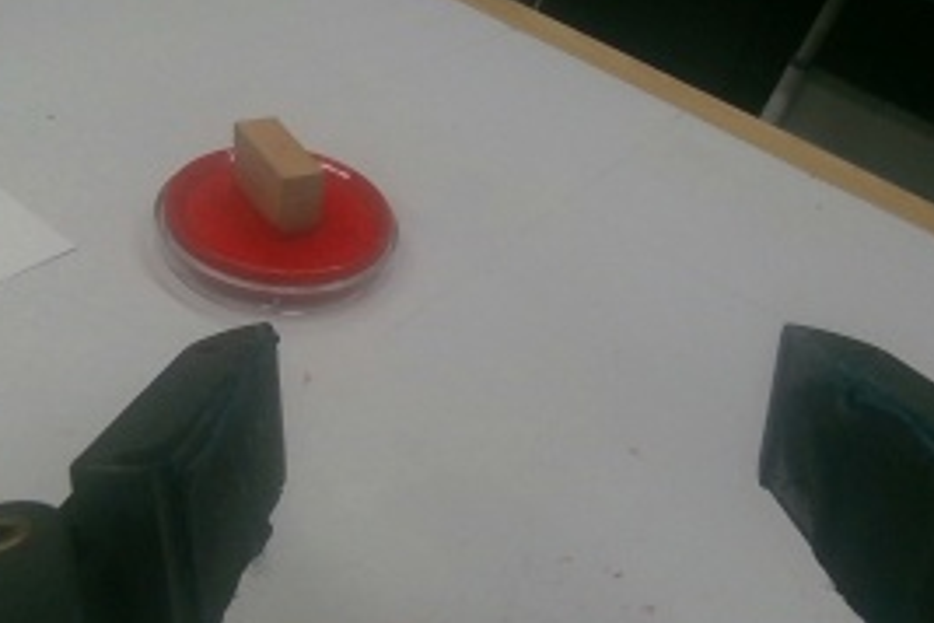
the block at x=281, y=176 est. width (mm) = 24
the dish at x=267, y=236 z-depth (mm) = 245
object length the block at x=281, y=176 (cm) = 4
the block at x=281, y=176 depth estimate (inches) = 9
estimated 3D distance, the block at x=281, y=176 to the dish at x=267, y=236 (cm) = 2
